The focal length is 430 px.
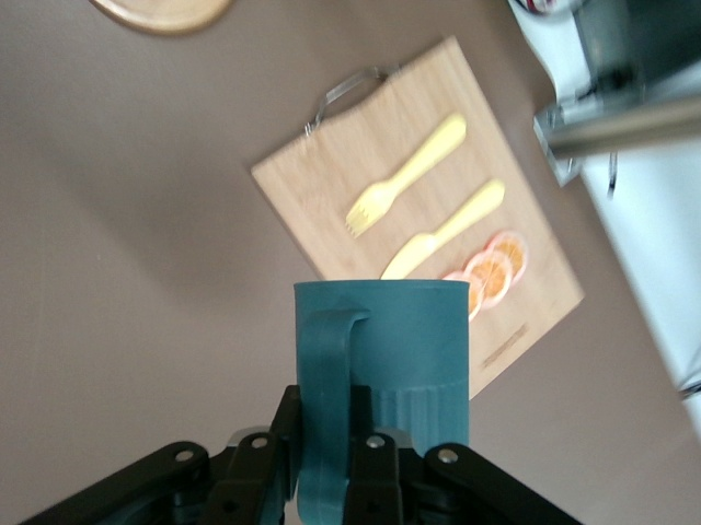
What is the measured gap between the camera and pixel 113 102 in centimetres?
34.1

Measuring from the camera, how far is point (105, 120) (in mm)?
341

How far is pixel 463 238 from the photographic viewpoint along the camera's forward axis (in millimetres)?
438

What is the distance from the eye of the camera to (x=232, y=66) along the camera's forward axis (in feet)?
1.202

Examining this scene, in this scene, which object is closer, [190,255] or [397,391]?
[397,391]

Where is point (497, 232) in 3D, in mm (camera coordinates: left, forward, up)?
(-153, 451, 37)

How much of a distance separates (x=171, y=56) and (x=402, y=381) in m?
0.341

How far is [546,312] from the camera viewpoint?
49.3 centimetres

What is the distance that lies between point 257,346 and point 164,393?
90 mm

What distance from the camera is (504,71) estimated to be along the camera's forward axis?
0.451 metres

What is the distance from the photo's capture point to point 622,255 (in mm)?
544

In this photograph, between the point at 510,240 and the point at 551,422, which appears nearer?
the point at 510,240

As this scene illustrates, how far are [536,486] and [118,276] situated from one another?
53.7 cm

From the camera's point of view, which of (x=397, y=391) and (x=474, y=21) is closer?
(x=397, y=391)

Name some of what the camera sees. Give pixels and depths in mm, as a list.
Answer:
- cup [408,348]: 150 mm

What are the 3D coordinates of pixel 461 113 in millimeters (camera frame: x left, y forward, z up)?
(-107, 421, 153)

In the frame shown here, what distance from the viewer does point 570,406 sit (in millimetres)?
536

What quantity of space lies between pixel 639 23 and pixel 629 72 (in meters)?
0.046
